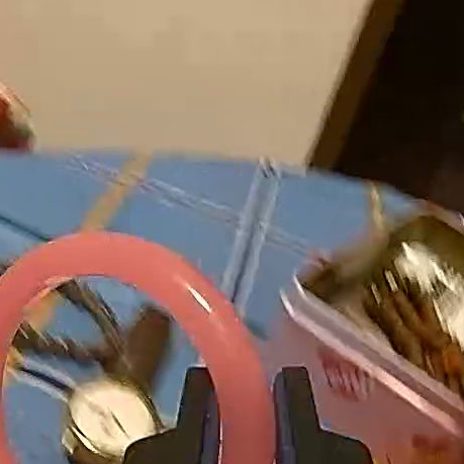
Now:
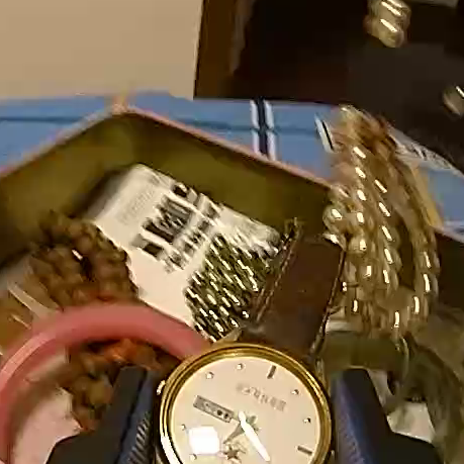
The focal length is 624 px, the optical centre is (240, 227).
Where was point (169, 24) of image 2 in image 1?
[295, 107]
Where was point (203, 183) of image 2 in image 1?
[462, 267]
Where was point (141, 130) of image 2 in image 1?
[430, 222]
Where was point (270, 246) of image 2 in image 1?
out of view
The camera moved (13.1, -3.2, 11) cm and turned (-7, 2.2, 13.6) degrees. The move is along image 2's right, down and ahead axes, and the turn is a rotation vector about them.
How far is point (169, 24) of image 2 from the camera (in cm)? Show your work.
In image 1: (295, 107)
Lens distortion: too large to triangulate
Depth: about 123.1 cm
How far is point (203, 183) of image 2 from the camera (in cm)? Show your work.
In image 1: (462, 267)
Lens distortion: too large to triangulate
Depth: about 25.0 cm
